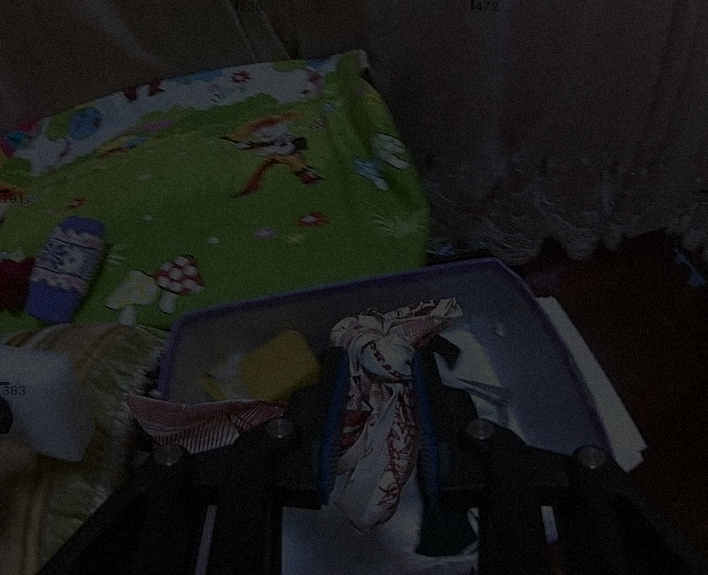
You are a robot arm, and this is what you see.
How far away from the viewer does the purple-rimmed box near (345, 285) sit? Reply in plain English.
Approximately 320 mm.
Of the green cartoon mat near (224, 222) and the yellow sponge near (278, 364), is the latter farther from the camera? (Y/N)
N.
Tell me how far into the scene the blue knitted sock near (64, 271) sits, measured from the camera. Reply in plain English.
It's roughly 307 mm from the lens.
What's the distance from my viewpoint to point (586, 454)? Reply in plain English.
Point (586, 454) sits about 65 mm away.
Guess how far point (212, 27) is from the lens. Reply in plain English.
Looks like 581 mm.
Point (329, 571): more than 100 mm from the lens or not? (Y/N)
Y.
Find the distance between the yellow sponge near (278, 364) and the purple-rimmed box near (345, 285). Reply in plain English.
My estimate is 92 mm.
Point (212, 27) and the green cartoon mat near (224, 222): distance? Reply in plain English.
~508 mm
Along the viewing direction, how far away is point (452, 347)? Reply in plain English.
Maybe 372 mm.
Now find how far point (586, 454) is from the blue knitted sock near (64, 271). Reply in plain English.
Around 435 mm, point to point.
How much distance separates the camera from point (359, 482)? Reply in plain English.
Somewhere near 114 mm.
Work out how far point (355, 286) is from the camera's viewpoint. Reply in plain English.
It's roughly 323 mm from the lens.
